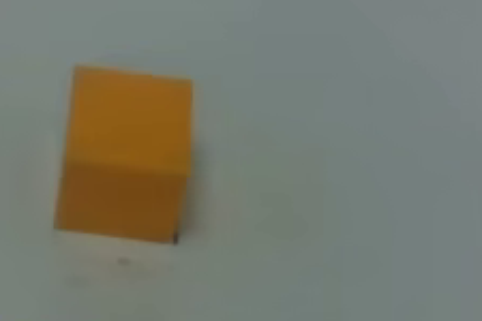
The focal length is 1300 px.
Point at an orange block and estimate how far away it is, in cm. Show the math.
Location: (127, 157)
Edge pixels: (117, 237), (137, 73)
Size in pixels = sqrt((137 - 117)**2 + (237 - 73)**2) = 165 px
Actual size ~ 5.6 cm
Distance = focal length * actual size / size in pixels = 1300 * 5.6 / 165 = 44.1 cm
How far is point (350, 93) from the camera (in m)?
0.51
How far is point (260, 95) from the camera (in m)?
0.50
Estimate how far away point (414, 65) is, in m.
0.53
